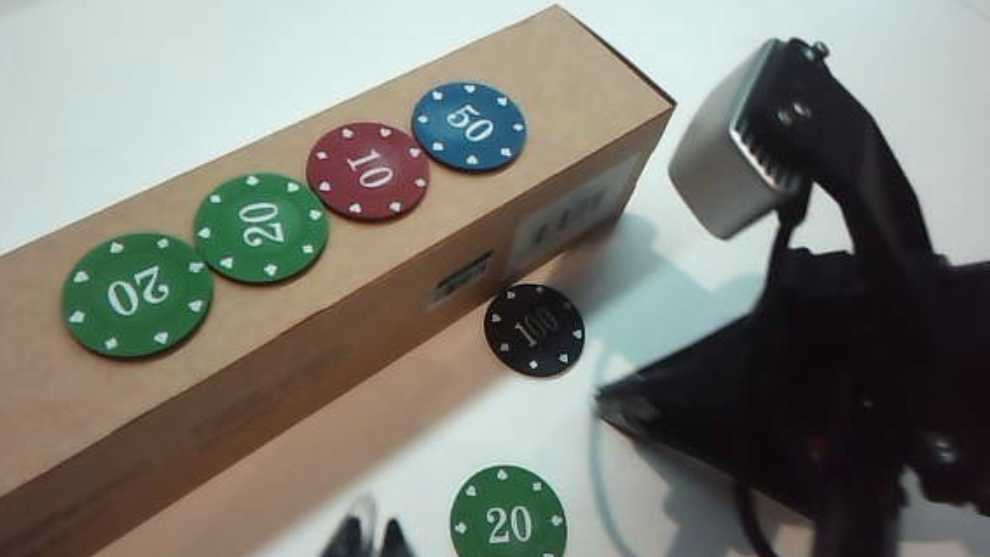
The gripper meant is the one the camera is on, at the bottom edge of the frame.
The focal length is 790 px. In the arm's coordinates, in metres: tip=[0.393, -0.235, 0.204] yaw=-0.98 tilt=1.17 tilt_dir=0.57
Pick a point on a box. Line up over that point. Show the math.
Box: pixel (25, 446)
Where the gripper would land: below the image
Gap right in the image ≈ -0.087 m
Gap up in the image ≈ 0.048 m
Image right, in the arm's axes = (cos(yaw), sin(yaw)) = (cos(-0.98), sin(-0.98)) = (0.557, -0.830)
Image up, in the arm's axes = (-sin(yaw), cos(yaw)) = (0.830, 0.557)
Move = gap right × image right + gap up × image up = -0.087 × (0.557, -0.830) + 0.048 × (0.830, 0.557) = (-0.009, 0.099) m
New position = tip + move = (0.393, -0.235) + (-0.009, 0.099) = (0.384, -0.136) m
Distance to move = √((-0.009)² + 0.099²) = 0.099 m
Lined up already (within 0.02 m)? 0.099 ≥ 0.02, so no
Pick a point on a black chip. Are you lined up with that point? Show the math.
Black chip: pixel (533, 327)
Where the gripper would land: below the image
Gap right in the image ≈ 0.052 m
Gap up in the image ≈ 0.131 m
Image right, in the arm's axes = (cos(yaw), sin(yaw)) = (cos(-0.98), sin(-0.98)) = (0.557, -0.830)
Image up, in the arm's axes = (-sin(yaw), cos(yaw)) = (0.830, 0.557)
Move = gap right × image right + gap up × image up = 0.052 × (0.557, -0.830) + 0.131 × (0.830, 0.557) = (0.138, 0.030) m
New position = tip + move = (0.393, -0.235) + (0.138, 0.030) = (0.531, -0.205) m
Distance to move = √(0.138² + 0.030²) = 0.141 m
Lined up (within 0.02 m)? 0.141 ≥ 0.02, so no
